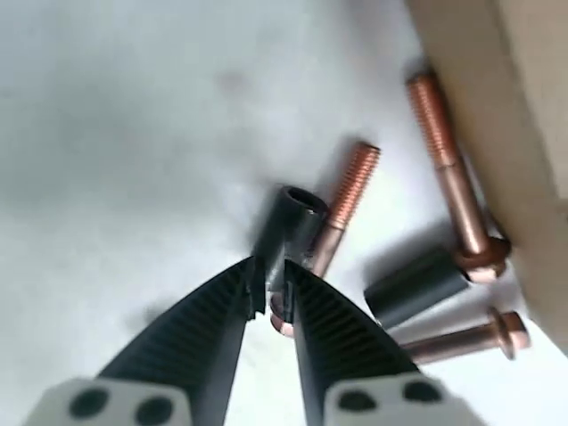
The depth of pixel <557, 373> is 16.7 cm.
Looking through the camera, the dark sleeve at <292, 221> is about 12.9 cm away.
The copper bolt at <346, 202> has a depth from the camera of 13.4 cm.
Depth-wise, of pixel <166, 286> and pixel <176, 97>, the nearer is pixel <176, 97>.
